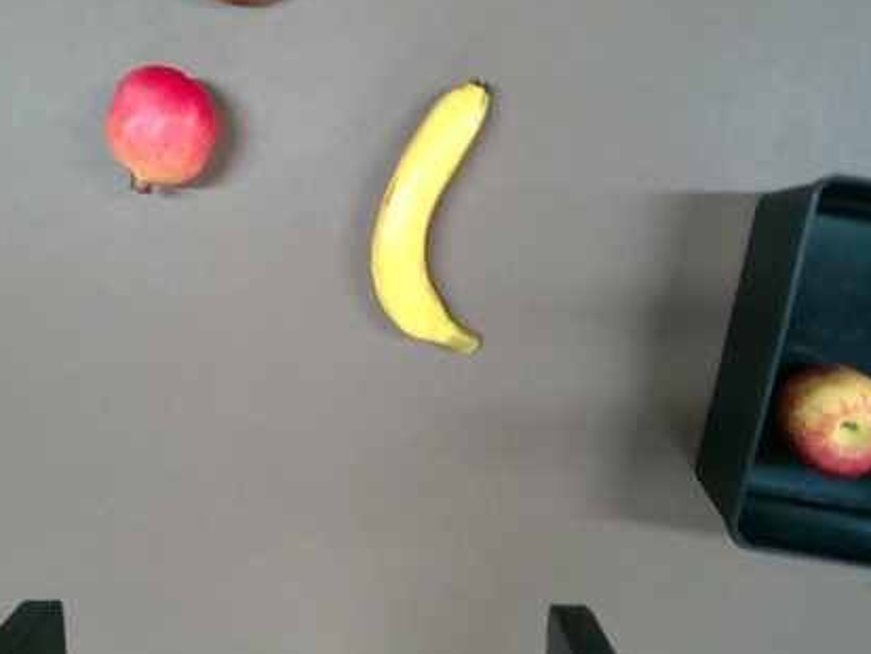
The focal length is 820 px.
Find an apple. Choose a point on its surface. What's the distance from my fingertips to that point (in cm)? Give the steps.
Where the fingertips would meet: at (305, 647), depth ≈ 16.4 cm
Apple: at (838, 422), depth ≈ 54.1 cm
Ahead = object depth - fingertip depth = 54.1 - 16.4 = 37.7 cm
Right of the fingertips ≈ 33.1 cm
Down from the fingertips ≈ -0.6 cm
Distance = sqrt(ahead^2 + right^2 + down^2) = sqrt(37.7^2 + 33.1^2 + (-0.6)^2) = 50.2 cm
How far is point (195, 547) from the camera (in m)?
0.666
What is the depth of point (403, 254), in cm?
57.4
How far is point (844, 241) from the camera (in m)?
0.583
